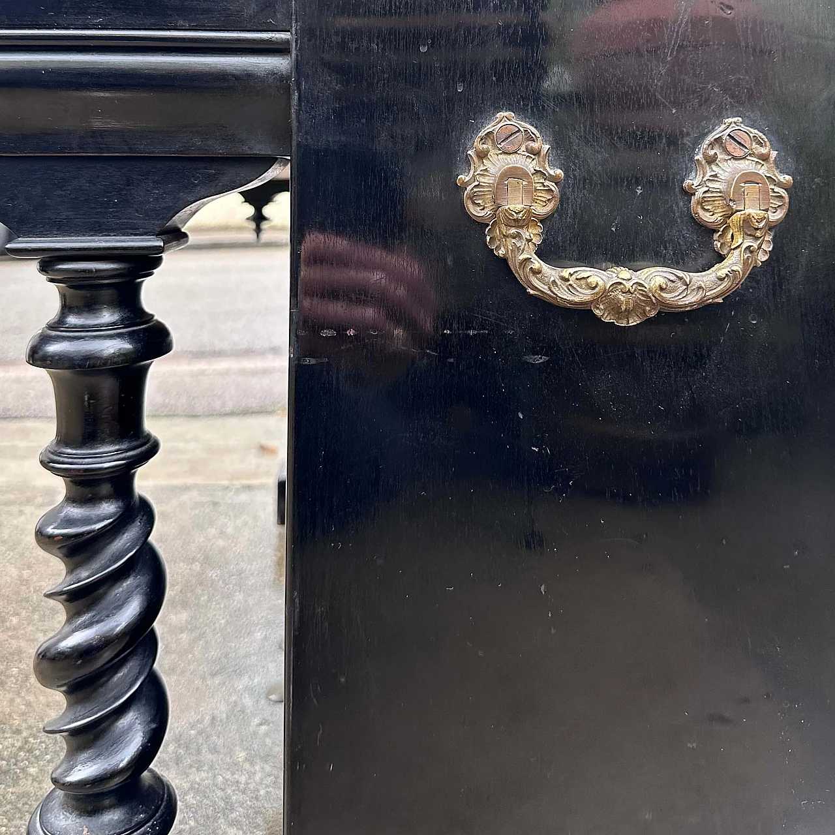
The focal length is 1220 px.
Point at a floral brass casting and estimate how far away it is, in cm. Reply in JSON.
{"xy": [623, 291], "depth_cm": 49.9}
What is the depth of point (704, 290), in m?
0.502
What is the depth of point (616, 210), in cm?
49.9
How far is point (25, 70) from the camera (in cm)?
47.2
